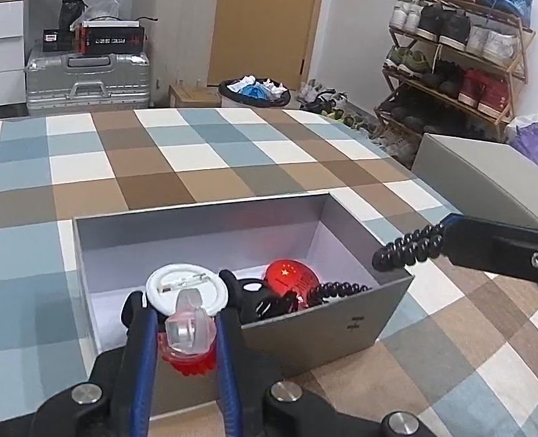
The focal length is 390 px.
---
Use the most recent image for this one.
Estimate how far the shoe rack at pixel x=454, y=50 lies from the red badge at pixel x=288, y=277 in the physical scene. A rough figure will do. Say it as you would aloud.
one hundred forty-eight centimetres
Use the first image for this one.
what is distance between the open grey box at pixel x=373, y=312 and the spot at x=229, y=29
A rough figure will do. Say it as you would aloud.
two hundred twenty centimetres
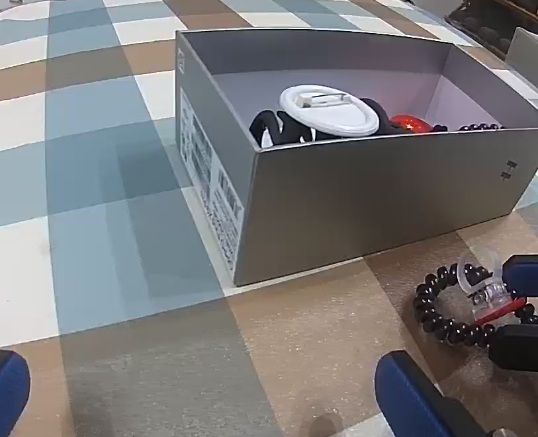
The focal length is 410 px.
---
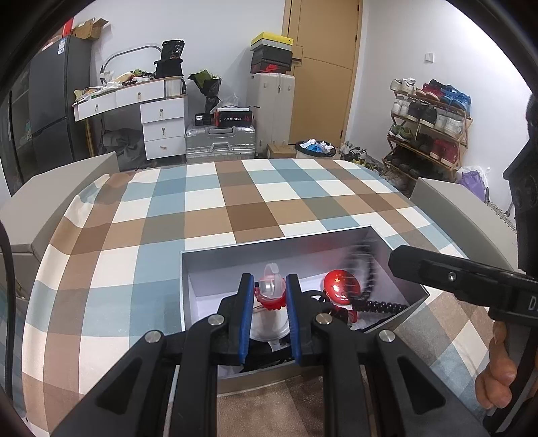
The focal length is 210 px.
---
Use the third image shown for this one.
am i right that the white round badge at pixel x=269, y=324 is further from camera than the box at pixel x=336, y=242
no
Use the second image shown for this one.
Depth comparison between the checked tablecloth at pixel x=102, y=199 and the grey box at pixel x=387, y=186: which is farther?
the checked tablecloth
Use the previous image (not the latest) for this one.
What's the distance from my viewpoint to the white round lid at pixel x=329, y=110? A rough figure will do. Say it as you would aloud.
sixteen centimetres
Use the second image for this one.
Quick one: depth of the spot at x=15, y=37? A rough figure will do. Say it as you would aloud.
thirty-one centimetres
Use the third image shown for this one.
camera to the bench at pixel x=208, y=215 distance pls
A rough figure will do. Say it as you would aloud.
twenty-nine centimetres
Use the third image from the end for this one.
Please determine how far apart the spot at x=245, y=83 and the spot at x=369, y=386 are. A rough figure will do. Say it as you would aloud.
one hundred twenty-four centimetres
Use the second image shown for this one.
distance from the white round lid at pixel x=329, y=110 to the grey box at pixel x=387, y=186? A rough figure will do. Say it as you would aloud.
four centimetres
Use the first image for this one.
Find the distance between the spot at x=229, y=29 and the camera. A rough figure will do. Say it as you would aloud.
two hundred seven centimetres
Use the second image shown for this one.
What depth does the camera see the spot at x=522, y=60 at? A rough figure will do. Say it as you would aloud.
forty-eight centimetres
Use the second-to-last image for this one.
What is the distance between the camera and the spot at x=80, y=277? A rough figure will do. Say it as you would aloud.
fifteen centimetres
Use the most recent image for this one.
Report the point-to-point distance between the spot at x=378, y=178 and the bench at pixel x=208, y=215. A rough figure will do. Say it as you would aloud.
forty-four centimetres
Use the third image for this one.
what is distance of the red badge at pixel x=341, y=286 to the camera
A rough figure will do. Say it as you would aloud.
twenty centimetres
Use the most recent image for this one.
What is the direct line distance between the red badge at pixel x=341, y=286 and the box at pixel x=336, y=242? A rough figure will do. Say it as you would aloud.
five centimetres
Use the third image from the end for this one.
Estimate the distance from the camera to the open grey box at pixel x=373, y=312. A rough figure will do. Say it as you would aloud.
twenty-two centimetres
